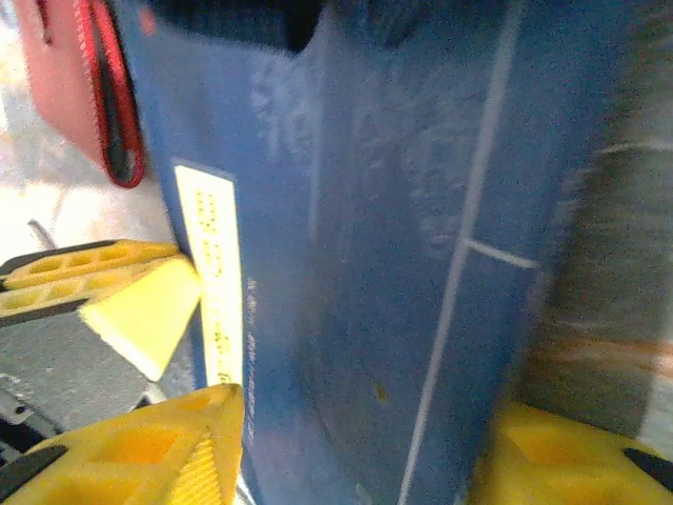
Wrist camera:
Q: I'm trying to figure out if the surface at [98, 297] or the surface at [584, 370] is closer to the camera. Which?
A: The surface at [584, 370]
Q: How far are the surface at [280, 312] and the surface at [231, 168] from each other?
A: Roughly 1.8 in
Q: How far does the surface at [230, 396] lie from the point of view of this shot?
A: Roughly 3.3 in
